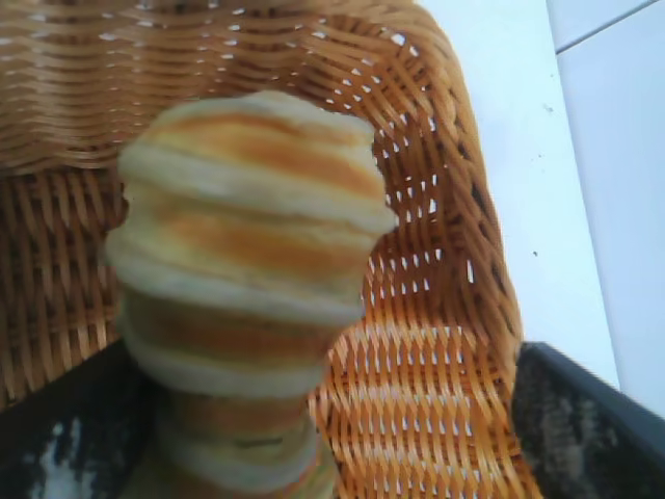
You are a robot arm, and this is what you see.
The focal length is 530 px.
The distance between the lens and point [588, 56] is 0.410 metres.
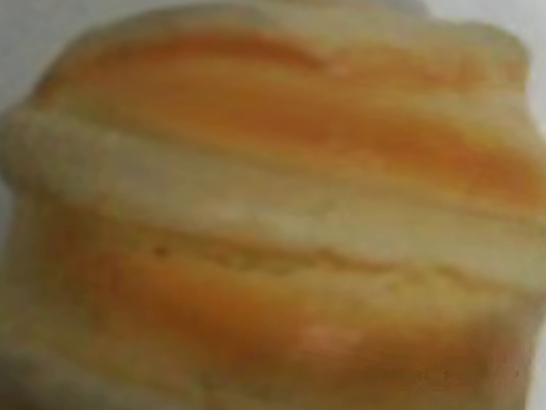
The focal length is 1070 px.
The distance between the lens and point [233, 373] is 0.096 metres.
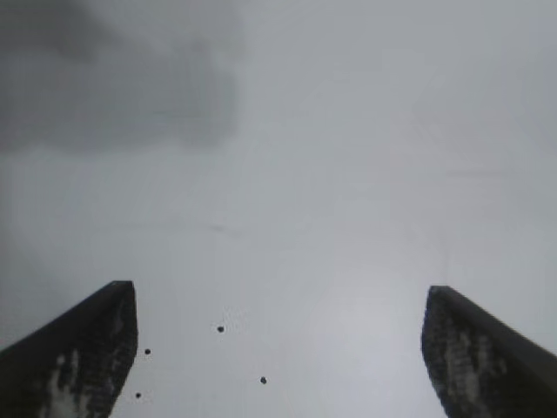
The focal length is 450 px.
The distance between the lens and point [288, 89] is 0.307 metres.
